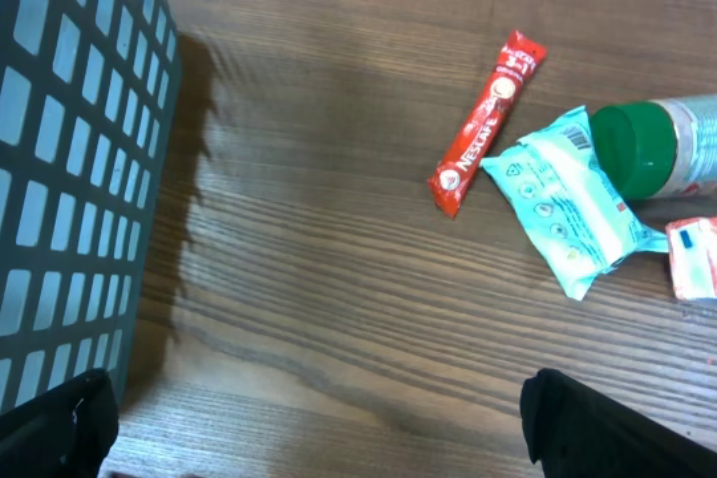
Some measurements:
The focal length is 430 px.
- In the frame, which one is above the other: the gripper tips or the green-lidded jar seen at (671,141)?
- the green-lidded jar seen at (671,141)
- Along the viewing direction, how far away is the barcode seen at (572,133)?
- 30.1 cm
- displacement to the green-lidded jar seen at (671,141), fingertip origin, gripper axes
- 21.6 cm right, then 1.0 cm up, then 19.5 cm forward
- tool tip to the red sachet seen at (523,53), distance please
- 33.6 cm
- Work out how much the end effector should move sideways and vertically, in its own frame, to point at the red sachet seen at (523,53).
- 15.5 cm right, then 5.5 cm up
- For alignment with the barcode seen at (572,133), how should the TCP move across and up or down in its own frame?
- 17.5 cm right, then 0.7 cm up
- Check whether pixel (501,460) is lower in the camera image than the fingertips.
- yes
